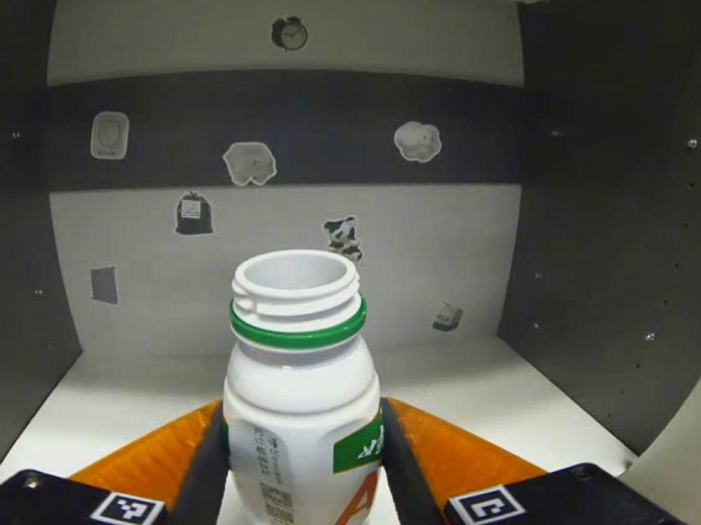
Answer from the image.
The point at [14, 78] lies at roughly 8.1 inches from the camera.
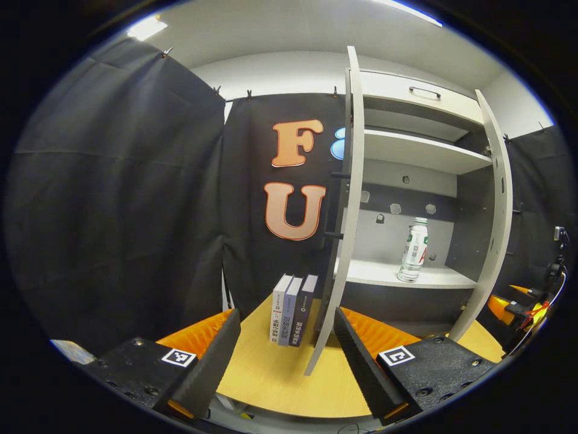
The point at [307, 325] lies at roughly 27.1 inches from the camera.
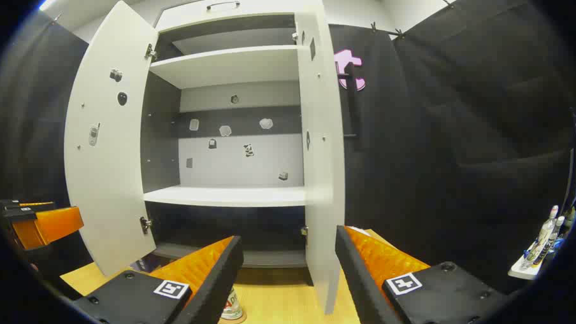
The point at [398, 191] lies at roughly 40.1 inches from the camera.
